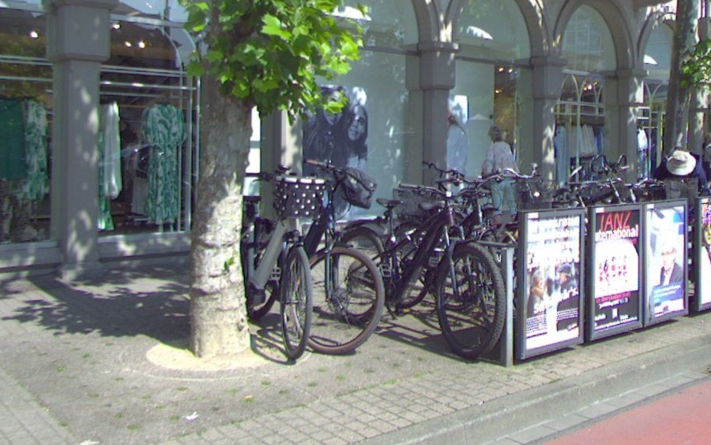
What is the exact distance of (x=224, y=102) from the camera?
5158 mm

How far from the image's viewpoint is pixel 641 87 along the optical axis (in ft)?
54.0

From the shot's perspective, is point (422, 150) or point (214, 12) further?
point (422, 150)

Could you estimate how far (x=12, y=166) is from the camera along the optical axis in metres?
8.34

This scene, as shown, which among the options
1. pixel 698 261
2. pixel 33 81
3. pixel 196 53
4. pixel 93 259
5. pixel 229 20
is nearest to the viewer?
pixel 229 20

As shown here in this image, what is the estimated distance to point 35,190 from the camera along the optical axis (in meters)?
8.41

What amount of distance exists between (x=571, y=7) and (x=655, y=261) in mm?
7522

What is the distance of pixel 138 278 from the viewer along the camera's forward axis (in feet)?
25.7

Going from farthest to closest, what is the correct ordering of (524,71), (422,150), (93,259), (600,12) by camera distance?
1. (600,12)
2. (524,71)
3. (422,150)
4. (93,259)

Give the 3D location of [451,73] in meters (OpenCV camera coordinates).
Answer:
(1.36, -2.03, 10.73)

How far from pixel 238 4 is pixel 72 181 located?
12.4 ft

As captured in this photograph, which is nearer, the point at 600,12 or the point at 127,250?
the point at 127,250

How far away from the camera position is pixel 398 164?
40.2ft

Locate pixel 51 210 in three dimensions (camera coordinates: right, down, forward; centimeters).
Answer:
(-310, -14, 807)

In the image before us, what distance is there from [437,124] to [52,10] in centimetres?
527

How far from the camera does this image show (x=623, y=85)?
13780 mm

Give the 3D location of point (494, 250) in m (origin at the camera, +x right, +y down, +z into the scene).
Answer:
(1.04, 0.20, 5.73)

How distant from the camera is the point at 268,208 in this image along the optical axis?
9.57 meters

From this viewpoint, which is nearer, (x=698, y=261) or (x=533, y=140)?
(x=698, y=261)

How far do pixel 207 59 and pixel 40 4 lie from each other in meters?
3.87

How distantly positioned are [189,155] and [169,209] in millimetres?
2328

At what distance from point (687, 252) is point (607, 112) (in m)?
8.49

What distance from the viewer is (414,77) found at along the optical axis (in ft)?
35.8
